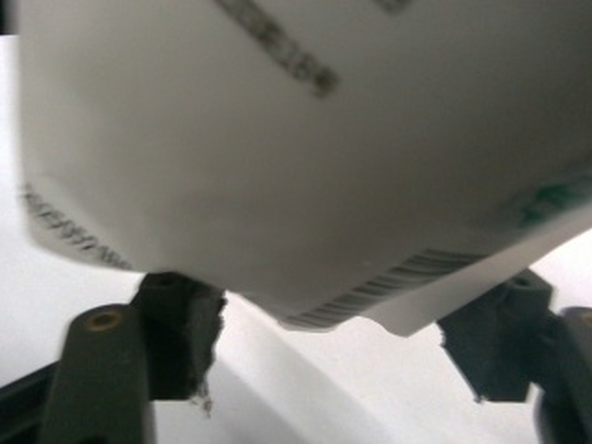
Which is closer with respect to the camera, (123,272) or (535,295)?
(535,295)

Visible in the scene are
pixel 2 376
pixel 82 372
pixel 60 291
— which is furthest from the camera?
pixel 60 291

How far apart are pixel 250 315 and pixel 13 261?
3.65 inches

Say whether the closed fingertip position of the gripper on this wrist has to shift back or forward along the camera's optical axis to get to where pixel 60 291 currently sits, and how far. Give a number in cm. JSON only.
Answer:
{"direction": "forward", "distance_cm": 3.2}

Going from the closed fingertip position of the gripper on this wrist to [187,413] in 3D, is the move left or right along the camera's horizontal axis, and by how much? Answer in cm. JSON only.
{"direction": "left", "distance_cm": 3.9}

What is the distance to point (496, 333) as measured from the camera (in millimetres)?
71

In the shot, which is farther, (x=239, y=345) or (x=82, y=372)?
(x=239, y=345)

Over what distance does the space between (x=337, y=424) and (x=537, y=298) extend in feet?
0.26

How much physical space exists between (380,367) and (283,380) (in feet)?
0.11

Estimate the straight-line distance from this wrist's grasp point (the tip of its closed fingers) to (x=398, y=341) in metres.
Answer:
0.06

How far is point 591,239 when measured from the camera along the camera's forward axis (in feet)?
0.70

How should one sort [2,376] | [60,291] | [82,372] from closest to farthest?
[82,372]
[2,376]
[60,291]

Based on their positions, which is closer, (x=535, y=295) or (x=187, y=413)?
(x=535, y=295)

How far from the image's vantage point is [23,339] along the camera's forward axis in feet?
0.42

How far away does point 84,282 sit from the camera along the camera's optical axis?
0.15m

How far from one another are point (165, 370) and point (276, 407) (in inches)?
2.58

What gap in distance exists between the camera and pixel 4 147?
0.20 m

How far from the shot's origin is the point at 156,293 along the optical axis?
7.1 cm

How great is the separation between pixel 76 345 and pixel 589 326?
0.264 feet

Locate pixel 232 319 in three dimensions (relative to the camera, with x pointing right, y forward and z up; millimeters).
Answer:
(-23, 147, -36)

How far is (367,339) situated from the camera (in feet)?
0.49

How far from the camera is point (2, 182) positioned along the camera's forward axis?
0.18 metres

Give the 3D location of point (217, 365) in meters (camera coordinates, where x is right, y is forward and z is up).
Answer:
(-0.026, 0.133, -0.048)

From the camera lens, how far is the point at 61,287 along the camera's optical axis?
145mm

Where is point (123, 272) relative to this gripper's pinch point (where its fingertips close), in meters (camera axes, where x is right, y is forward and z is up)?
(-0.074, 0.042, -0.013)

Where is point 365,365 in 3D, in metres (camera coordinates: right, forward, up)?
(0.024, 0.142, -0.050)

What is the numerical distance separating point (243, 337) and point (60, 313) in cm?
6.4
